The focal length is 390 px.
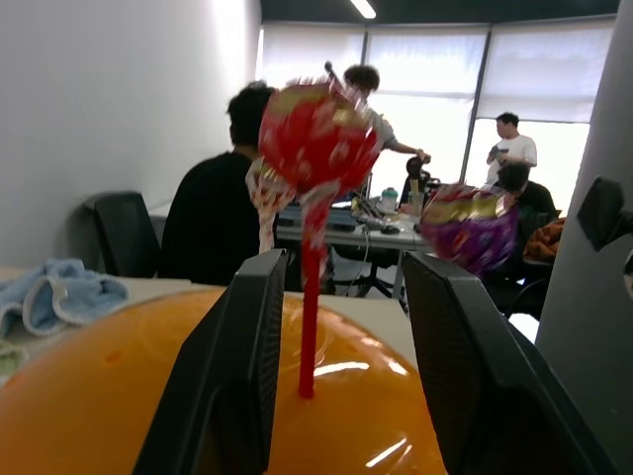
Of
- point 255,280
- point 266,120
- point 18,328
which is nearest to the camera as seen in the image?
point 255,280

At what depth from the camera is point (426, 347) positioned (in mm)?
85

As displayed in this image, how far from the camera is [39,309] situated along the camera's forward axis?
0.488m

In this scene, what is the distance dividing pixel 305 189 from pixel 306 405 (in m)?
0.061

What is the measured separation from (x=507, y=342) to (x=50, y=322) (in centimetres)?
56.2

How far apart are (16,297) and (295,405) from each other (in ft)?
1.797

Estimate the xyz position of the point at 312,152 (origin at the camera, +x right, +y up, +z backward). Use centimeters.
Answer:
(-0.1, 2.3, -10.5)

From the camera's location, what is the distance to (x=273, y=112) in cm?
10.9

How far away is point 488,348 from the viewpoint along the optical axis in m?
0.063

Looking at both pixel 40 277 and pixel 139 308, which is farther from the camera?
pixel 40 277

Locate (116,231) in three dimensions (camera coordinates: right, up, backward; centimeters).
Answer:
(-51.7, 1.7, -101.3)

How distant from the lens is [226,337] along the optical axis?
6.5 cm

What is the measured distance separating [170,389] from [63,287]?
55.3 cm

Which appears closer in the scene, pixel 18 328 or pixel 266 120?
pixel 266 120

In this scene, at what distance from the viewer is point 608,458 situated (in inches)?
1.99

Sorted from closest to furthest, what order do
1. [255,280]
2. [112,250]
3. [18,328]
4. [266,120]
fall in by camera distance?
[255,280] → [266,120] → [18,328] → [112,250]

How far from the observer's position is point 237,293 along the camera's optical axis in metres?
0.074

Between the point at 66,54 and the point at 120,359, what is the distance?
994 millimetres

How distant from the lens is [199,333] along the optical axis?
2.65 inches

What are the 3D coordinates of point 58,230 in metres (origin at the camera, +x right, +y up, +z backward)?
(-0.576, 0.017, -0.872)

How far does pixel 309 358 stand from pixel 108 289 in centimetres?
56.3

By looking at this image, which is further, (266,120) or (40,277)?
(40,277)

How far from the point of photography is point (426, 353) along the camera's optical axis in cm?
8.5
